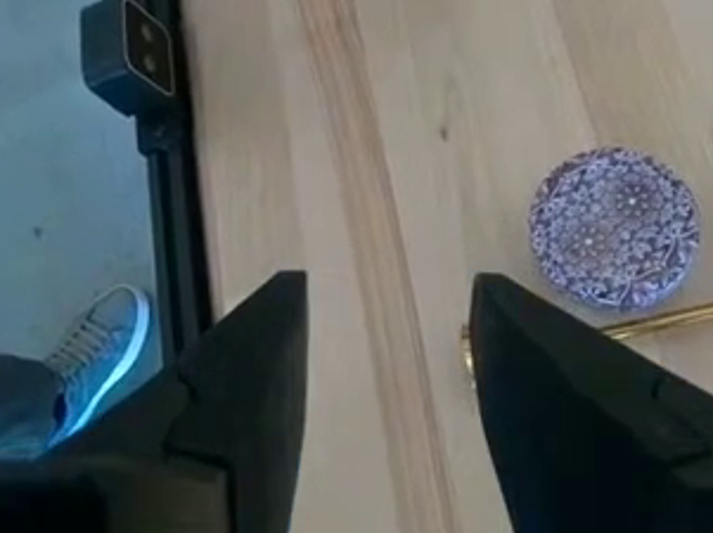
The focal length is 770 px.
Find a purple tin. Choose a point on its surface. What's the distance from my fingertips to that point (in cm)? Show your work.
Where the fingertips would meet: at (401, 308), depth ≈ 10.9 cm
Purple tin: at (617, 207), depth ≈ 29.5 cm
Forward = object depth - fingertip depth = 29.5 - 10.9 = 18.6 cm
Right of the fingertips ≈ 10.1 cm
Down from the fingertips ≈ -0.7 cm
Distance = sqrt(forward^2 + right^2 + down^2) = sqrt(18.6^2 + 10.1^2 + (-0.7)^2) = 21.2 cm
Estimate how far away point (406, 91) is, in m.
0.38
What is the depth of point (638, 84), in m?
0.35
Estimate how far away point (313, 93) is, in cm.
39.3
